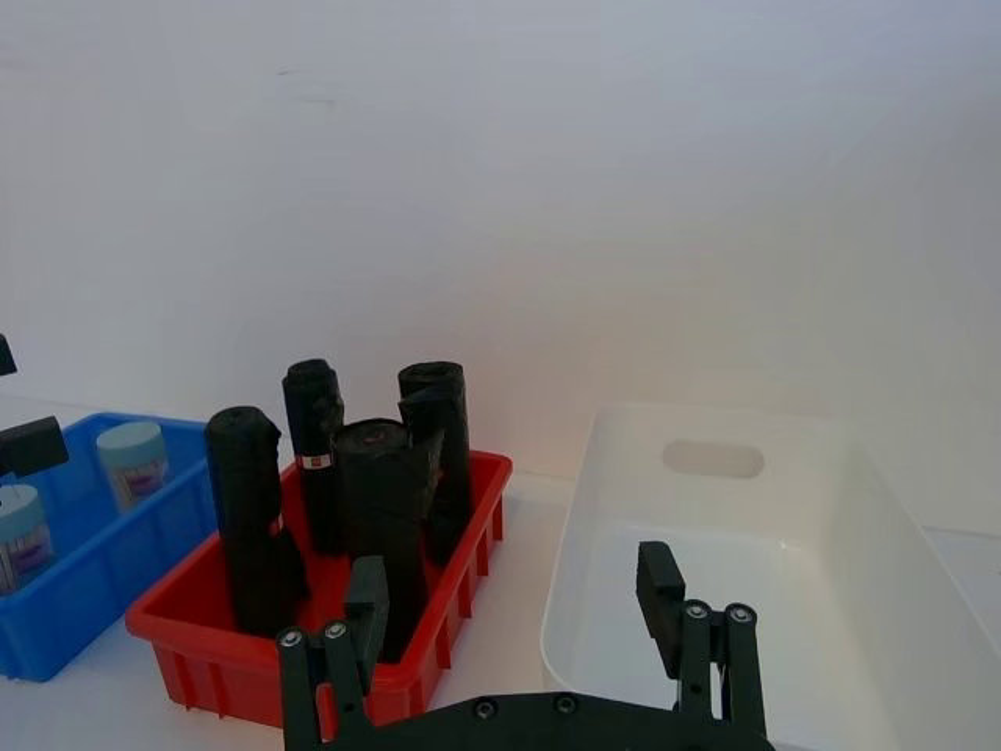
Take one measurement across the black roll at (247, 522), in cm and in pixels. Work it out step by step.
Actual size: about 3.7 cm
Opposite edges: (219, 528), (280, 517)
Size in pixels = sqrt((280 - 219)^2 + (528 - 517)^2) = 62 px
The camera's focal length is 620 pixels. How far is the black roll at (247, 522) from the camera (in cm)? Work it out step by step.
Distance from the camera = focal length * actual size / size in pixels = 620 * 3.7 / 62 = 37.0 cm
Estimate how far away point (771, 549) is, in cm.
49.2
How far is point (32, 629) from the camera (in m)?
0.373
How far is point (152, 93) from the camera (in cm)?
58.4
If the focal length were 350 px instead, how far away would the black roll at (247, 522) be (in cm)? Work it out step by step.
Distance from the camera = focal length * actual size / size in pixels = 350 * 3.7 / 62 = 20.9 cm
